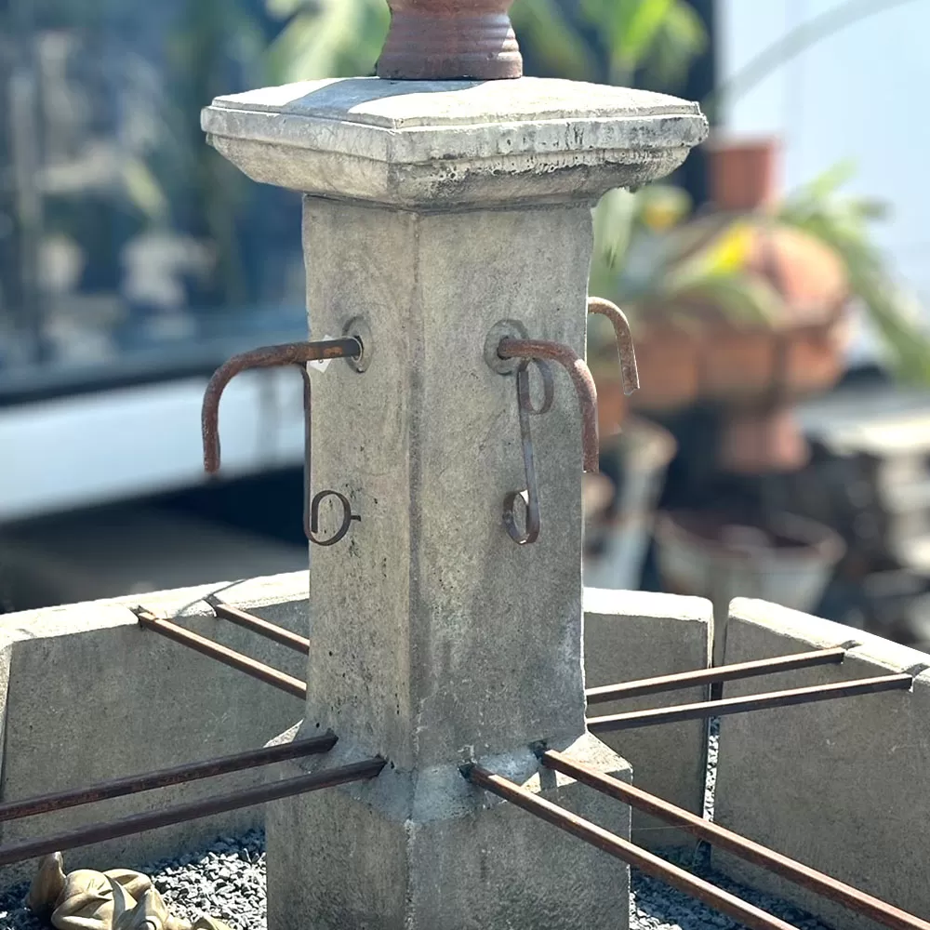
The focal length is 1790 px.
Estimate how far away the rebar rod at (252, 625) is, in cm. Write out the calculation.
Edge pixels: (205, 601), (309, 648)
Actual size ≈ 25.0 cm
Size in the image = √((309 − 205)² + (648 − 601)²) = 114 px
Depth = focal length × actual size ÷ size in the image = 1790 × 25.0 ÷ 114 = 392.5 cm
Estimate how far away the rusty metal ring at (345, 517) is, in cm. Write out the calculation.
Edge pixels: (329, 489), (329, 547)
Actual size ≈ 10.7 cm
Size in the image = 547 − 489 = 58 px
Depth = focal length × actual size ÷ size in the image = 1790 × 10.7 ÷ 58 = 330.2 cm
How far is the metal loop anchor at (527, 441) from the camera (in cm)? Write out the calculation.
Edge pixels: (537, 359), (519, 545)
Actual size ≈ 33.6 cm
Size in the image = √((537 − 519)² + (545 − 359)²) = 187 px
Depth = focal length × actual size ÷ size in the image = 1790 × 33.6 ÷ 187 = 321.6 cm
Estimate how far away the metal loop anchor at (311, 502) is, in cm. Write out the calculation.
Edge pixels: (324, 339), (324, 546)
Actual size ≈ 36.7 cm
Size in the image = 546 − 339 = 207 px
Depth = focal length × actual size ÷ size in the image = 1790 × 36.7 ÷ 207 = 317.4 cm
